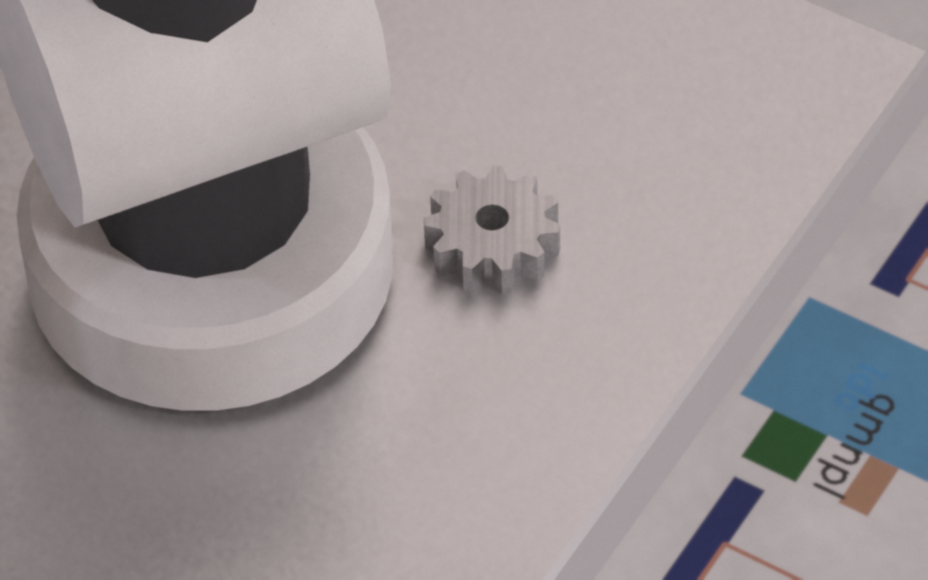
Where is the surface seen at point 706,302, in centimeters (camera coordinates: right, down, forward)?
(6.7, 0.4, 97.8)

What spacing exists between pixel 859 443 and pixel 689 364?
795 mm

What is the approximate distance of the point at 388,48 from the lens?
1041mm

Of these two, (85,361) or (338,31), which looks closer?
(338,31)

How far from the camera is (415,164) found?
101.3 cm

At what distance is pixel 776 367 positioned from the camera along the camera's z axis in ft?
5.833

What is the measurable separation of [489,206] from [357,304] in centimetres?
5.7

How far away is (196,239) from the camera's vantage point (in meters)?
0.931

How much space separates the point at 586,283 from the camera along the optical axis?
984 mm

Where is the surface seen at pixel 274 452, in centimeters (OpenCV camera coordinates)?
(-5.1, 4.4, 94.9)

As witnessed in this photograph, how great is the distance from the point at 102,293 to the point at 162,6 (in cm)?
10.6

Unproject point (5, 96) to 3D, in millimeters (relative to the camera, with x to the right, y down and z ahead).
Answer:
(-134, -57, 1033)

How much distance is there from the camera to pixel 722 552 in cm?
170.8

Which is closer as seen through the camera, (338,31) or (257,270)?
(338,31)

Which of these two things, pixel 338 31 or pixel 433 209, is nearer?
pixel 338 31

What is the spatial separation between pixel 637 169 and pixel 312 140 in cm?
13.4

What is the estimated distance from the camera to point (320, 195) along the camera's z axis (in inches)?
37.80

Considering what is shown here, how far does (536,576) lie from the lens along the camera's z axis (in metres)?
0.922

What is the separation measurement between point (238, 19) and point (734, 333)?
182 mm

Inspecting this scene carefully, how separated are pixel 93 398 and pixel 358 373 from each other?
0.073m

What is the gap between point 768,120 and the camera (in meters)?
1.020
